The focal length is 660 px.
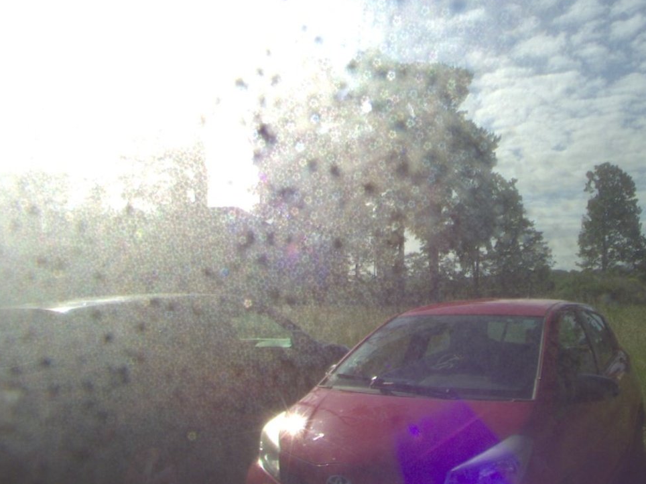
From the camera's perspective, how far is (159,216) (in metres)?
74.1

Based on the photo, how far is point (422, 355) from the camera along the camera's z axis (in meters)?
5.05

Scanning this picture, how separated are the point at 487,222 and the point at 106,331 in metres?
45.3

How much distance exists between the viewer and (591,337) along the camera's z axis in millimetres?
4480

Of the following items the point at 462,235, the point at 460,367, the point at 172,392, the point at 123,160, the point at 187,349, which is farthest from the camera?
the point at 123,160

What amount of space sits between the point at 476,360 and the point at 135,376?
2.44 meters

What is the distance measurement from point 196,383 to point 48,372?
1.07 m

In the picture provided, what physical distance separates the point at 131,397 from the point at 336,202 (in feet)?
203

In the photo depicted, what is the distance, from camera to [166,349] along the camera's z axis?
4789 mm

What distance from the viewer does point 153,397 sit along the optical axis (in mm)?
4272

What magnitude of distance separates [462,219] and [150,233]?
38.5 m

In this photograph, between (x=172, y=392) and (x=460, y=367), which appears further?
(x=460, y=367)

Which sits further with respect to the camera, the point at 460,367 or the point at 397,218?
the point at 397,218

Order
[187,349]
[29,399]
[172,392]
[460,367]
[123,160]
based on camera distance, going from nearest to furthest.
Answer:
[29,399], [172,392], [460,367], [187,349], [123,160]

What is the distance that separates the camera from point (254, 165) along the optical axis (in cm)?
5073

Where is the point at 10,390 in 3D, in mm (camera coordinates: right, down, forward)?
(-1904, 874, 4006)

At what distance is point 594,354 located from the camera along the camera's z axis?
4.27 metres

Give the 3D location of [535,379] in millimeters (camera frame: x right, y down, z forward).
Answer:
(1297, 814, 3939)

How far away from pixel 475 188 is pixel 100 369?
46842 mm

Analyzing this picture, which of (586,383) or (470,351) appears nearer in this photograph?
(586,383)

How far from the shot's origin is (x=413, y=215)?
190 feet

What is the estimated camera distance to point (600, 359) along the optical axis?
4340 millimetres

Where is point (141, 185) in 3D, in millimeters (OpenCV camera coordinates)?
(-20046, -5886, 74079)
